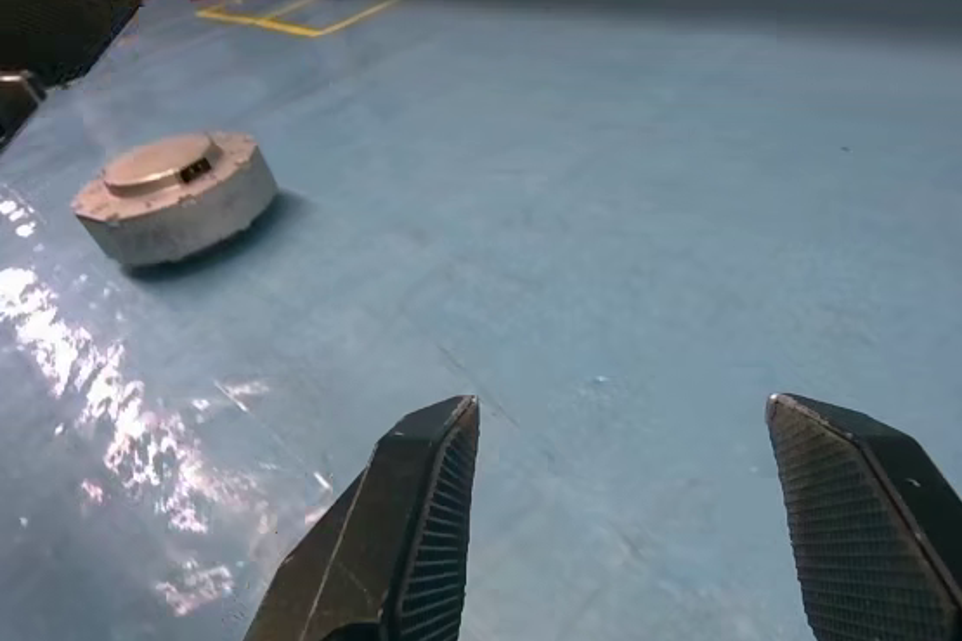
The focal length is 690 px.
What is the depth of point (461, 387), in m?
0.260
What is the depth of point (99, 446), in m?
0.265
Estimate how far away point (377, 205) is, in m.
0.387
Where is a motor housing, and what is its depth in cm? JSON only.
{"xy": [175, 200], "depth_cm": 35.0}
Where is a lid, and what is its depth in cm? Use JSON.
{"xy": [162, 165], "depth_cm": 36.6}
